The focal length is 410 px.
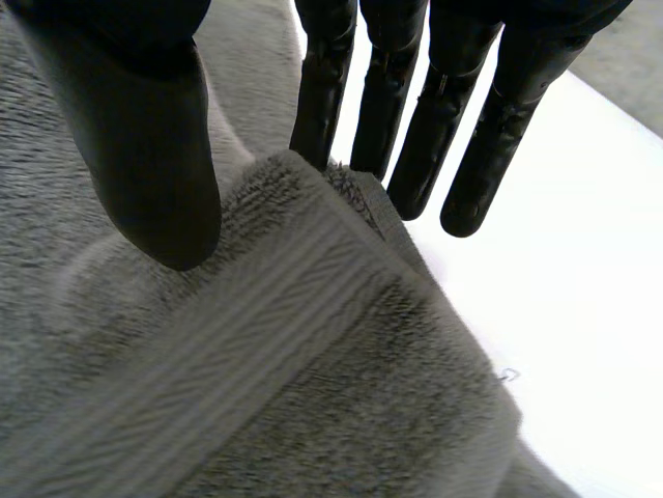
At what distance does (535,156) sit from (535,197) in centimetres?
6.2

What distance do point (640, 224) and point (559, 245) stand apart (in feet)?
0.399

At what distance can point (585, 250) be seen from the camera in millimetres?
382

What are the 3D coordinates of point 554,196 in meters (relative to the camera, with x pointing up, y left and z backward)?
(0.050, -0.229, -0.410)

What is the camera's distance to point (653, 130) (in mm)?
554

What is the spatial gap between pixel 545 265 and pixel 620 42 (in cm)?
39.2

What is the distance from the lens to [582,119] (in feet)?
1.661

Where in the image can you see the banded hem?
(281, 301)

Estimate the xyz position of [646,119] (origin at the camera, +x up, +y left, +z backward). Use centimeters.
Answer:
(17.2, -43.7, -55.4)

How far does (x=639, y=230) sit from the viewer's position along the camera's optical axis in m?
0.416

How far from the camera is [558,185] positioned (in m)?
0.421

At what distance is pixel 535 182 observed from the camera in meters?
0.412

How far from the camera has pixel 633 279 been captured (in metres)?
0.378

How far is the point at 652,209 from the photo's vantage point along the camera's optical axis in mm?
441

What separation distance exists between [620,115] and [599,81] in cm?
6.7
